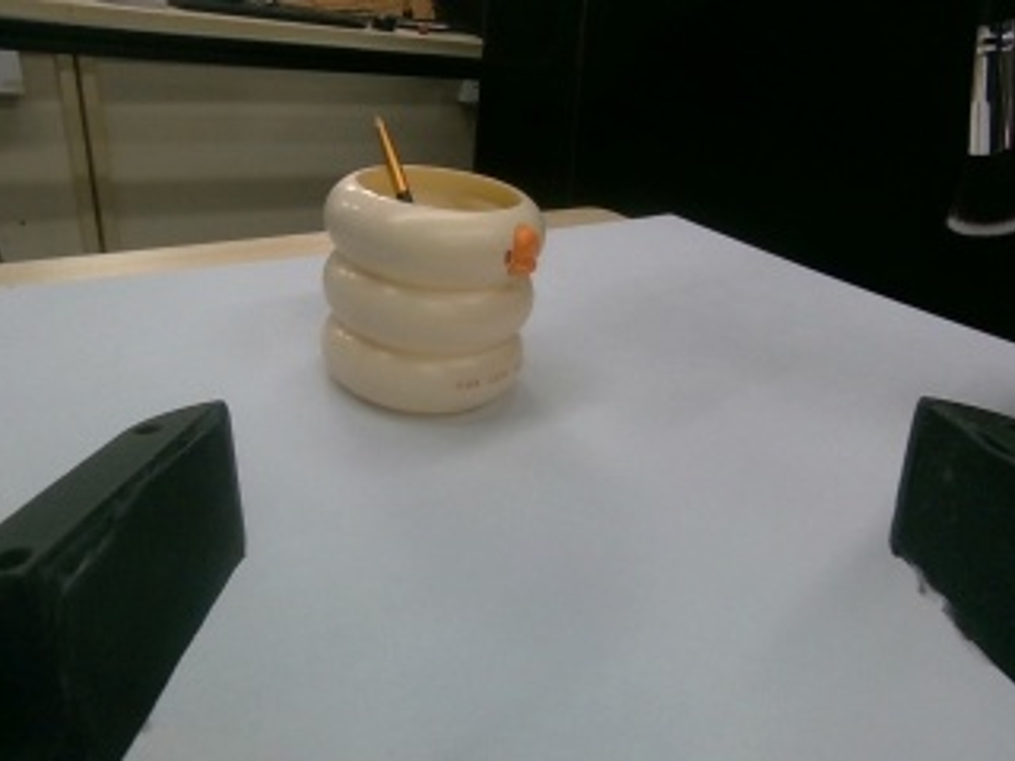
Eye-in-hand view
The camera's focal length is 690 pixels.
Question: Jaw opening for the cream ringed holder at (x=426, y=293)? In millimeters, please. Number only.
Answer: 96

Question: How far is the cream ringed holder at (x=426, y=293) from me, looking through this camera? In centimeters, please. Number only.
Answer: 29.6

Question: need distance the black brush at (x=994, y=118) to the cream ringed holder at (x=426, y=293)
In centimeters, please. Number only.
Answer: 22.8

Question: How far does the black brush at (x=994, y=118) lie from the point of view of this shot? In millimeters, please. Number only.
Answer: 255

